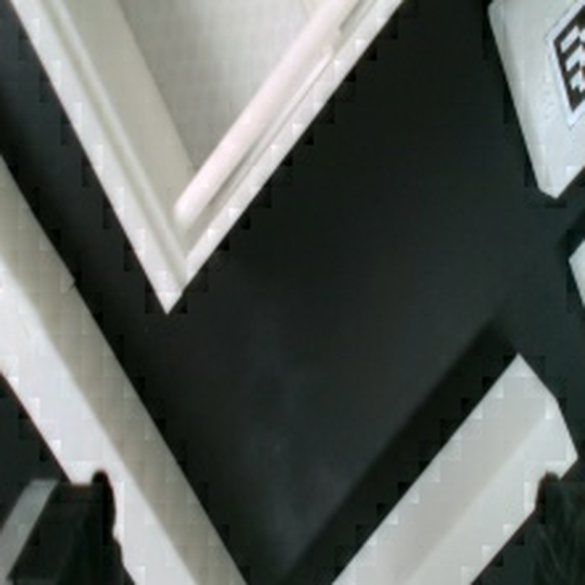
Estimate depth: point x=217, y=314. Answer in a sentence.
The camera depth at point x=217, y=314 is 19.7 cm.
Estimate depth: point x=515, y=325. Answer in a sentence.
The camera depth at point x=515, y=325 is 20.3 cm.
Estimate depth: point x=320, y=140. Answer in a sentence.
The camera depth at point x=320, y=140 is 18.5 cm.
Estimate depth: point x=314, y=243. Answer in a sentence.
The camera depth at point x=314, y=243 is 19.3 cm.
